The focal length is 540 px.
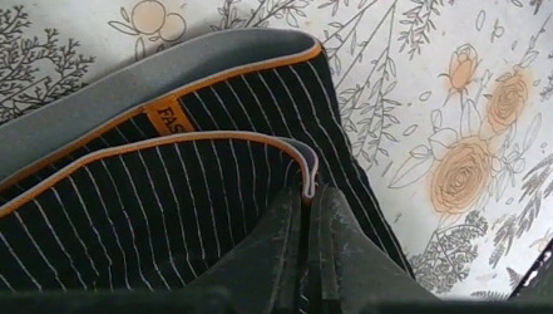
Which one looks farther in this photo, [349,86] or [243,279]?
[349,86]

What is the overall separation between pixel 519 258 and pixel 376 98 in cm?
16.5

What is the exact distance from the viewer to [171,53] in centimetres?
16.2

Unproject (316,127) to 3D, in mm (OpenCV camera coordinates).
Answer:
(15, -11, 189)

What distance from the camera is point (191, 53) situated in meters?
0.164

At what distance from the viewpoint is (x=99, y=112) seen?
0.523 ft

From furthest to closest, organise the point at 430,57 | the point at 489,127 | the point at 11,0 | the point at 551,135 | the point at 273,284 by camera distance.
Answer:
the point at 551,135 → the point at 489,127 → the point at 430,57 → the point at 11,0 → the point at 273,284

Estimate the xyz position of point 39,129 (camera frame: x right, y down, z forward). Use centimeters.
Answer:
(-6.5, -0.8, 15.4)

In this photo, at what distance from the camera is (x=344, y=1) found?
7.30 inches

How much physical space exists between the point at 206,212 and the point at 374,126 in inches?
3.06

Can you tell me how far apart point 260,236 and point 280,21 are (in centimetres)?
9.6

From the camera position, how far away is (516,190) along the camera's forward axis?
27.9 centimetres

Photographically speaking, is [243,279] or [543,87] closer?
[243,279]

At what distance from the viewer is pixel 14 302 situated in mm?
35

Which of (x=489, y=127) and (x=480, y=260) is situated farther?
(x=480, y=260)

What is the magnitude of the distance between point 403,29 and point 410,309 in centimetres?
18.4

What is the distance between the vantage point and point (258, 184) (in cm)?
18.4

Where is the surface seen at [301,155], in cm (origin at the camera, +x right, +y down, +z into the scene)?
(0.9, -0.1, 18.4)

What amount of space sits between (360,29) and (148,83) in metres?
0.079

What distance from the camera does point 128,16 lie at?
15.6 cm

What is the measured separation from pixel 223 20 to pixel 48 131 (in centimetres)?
6.0

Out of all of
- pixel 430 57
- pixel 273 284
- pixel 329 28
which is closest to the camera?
pixel 273 284

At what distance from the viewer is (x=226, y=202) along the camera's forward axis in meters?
0.181
